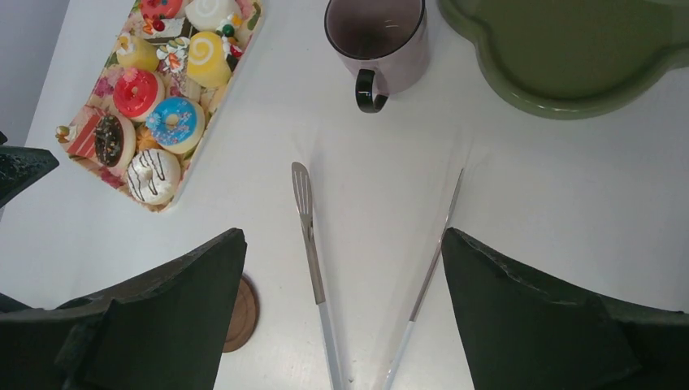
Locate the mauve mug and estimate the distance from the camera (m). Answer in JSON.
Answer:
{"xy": [382, 36], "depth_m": 0.363}

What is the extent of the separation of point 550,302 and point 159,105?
18.22 inches

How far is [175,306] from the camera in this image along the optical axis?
8.7cm

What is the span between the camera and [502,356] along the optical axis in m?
0.093

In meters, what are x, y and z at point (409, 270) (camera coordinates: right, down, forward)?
(0.061, 0.074, 0.344)

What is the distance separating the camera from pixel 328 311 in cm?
36.3

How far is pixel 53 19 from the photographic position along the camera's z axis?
0.567m

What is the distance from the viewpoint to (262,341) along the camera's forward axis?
1.245 feet

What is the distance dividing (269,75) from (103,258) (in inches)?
12.88

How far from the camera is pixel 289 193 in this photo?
0.395 meters

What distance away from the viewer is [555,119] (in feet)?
1.058

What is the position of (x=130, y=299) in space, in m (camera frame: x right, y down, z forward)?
(-0.047, 0.022, 0.075)

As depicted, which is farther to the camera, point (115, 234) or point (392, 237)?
point (115, 234)

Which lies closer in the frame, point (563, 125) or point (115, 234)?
point (563, 125)

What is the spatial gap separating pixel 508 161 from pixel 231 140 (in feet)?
1.020

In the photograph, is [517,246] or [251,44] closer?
[517,246]

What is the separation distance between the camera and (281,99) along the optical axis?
0.415 meters

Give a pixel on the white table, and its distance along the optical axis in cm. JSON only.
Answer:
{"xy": [569, 203], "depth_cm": 31.1}

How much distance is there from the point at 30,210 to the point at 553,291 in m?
0.680
